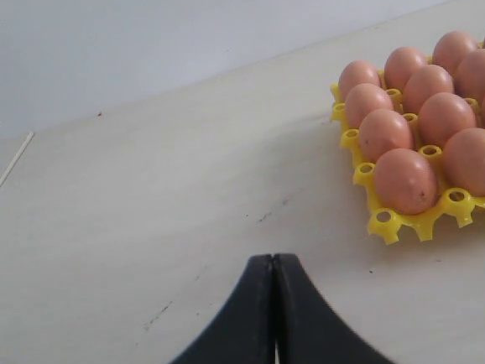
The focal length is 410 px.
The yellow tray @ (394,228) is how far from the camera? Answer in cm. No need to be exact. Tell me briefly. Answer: About 28 centimeters.
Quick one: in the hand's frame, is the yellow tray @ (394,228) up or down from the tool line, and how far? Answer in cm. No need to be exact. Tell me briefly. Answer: You'd move 6 centimeters down.
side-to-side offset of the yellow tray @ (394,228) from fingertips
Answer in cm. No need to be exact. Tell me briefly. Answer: 8 centimeters to the right, approximately.
